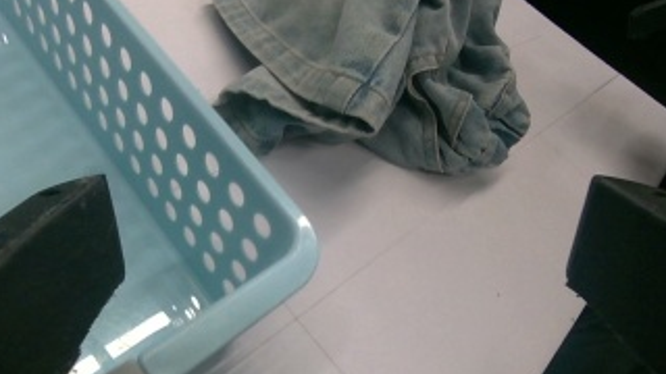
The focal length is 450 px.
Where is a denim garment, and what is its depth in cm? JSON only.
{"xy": [386, 73], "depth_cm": 22.7}
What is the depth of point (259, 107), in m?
0.25
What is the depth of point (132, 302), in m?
0.19
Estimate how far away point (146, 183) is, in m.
0.21
